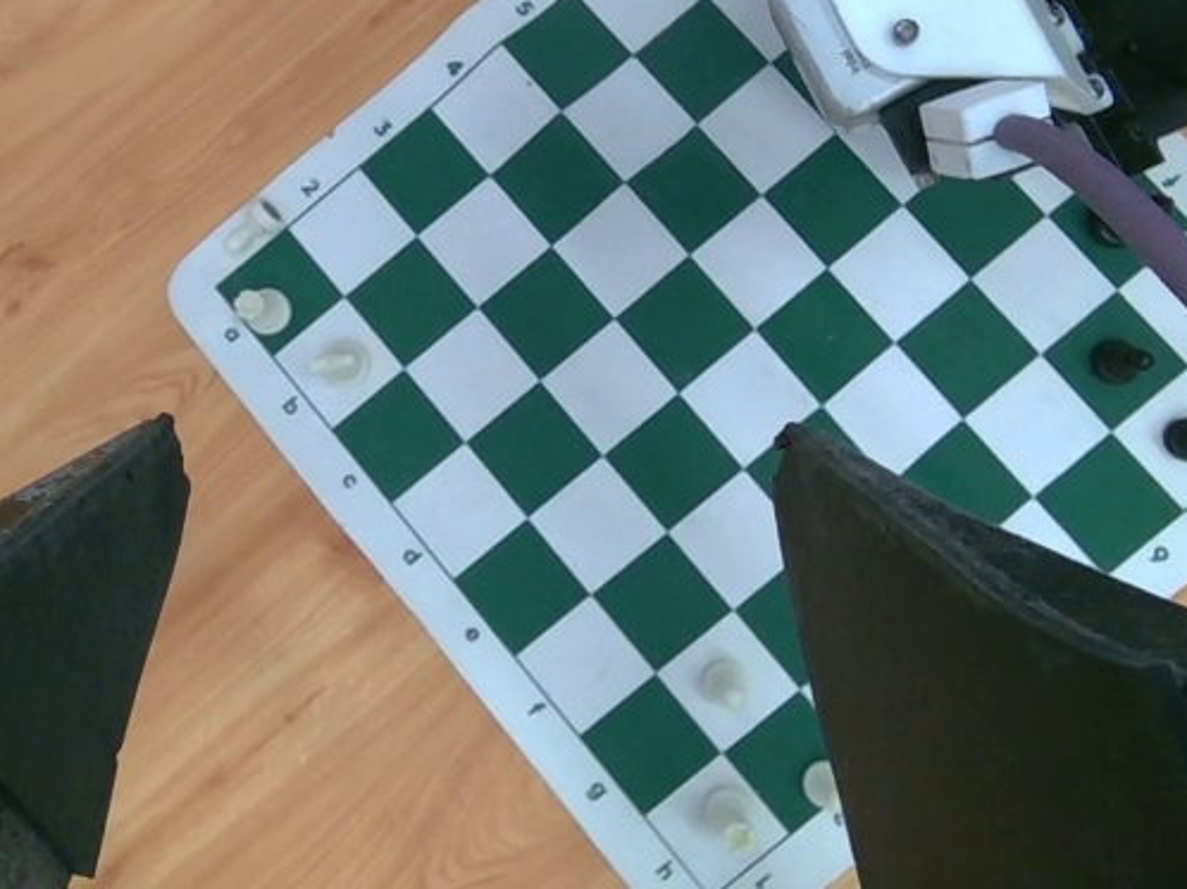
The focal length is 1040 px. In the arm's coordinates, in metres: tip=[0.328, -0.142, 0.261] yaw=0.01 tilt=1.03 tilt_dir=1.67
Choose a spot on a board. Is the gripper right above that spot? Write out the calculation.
Board: at (606, 270)
Where the gripper would land: (565, 460)
Offset right in the image ≈ 0.016 m
Offset up in the image ≈ 0.073 m
Image right, in the arm's axes = (cos(yaw), sin(yaw)) = (cos(0.01), sin(0.01)) = (1.000, 0.010)
Image up, in the arm's axes = (-sin(yaw), cos(yaw)) = (-0.010, 1.000)
Move = offset right × image right + offset up × image up = 0.016 × (1.000, 0.010) + 0.073 × (-0.010, 1.000) = (0.015, 0.073) m
Goal = tip + move = (0.328, -0.142) + (0.015, 0.073) = (0.343, -0.069) m
Distance to move = √(0.015² + 0.073²) = 0.075 m
Lined up (within 0.02 m)? 0.075 ≥ 0.02, so no
